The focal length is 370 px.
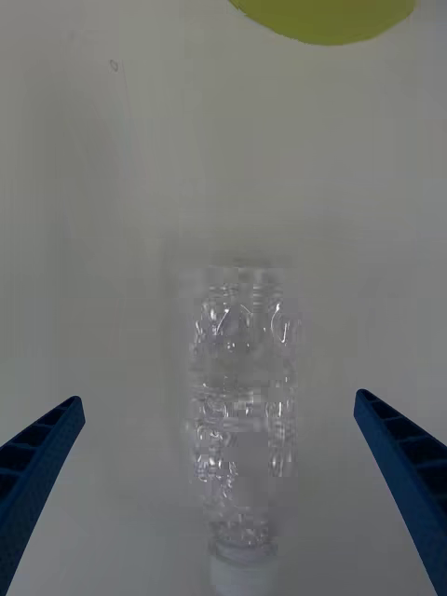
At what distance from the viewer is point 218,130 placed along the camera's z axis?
210 mm

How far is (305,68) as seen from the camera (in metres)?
0.220

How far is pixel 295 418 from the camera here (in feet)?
0.680

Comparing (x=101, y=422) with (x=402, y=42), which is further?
(x=402, y=42)

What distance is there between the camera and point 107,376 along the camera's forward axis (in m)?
0.195

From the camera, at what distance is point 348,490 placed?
0.698ft

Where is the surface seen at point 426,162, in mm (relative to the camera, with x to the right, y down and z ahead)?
(129, -87, 229)

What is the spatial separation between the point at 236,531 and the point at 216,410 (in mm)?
70

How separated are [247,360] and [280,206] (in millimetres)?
91

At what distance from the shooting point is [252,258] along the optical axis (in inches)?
8.24

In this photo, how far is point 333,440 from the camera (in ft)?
0.694

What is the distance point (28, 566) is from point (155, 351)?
0.129 meters

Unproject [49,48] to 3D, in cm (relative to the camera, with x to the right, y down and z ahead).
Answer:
(-9.3, -13.6, 19.7)

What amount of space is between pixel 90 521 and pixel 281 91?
0.265 meters

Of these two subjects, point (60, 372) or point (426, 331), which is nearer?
point (60, 372)

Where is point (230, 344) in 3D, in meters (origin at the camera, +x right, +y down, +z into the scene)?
(0.005, 0.025, 0.204)

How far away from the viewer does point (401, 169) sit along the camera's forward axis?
0.227 m

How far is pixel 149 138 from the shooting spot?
20.4 centimetres

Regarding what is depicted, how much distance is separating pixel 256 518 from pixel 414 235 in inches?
7.56

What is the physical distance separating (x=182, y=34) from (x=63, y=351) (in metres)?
0.190
